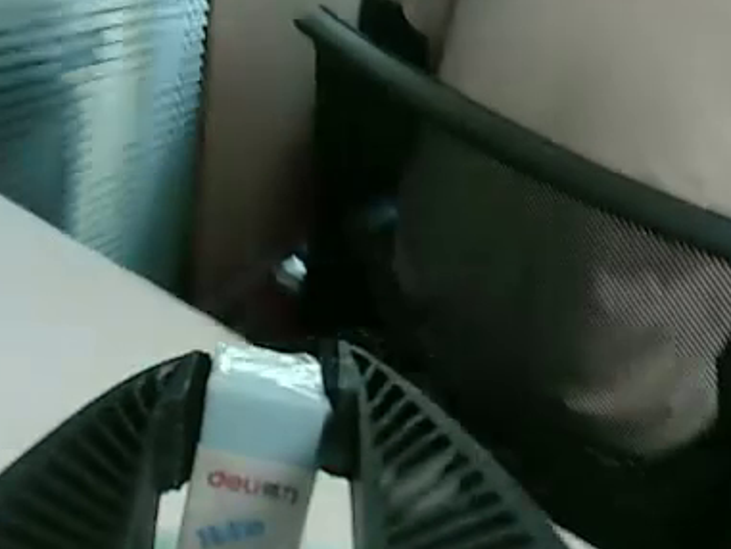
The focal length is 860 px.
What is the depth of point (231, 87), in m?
1.293
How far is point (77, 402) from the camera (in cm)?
53.5
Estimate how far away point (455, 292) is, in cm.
78.9
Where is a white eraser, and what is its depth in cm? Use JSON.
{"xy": [242, 525], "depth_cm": 13.2}
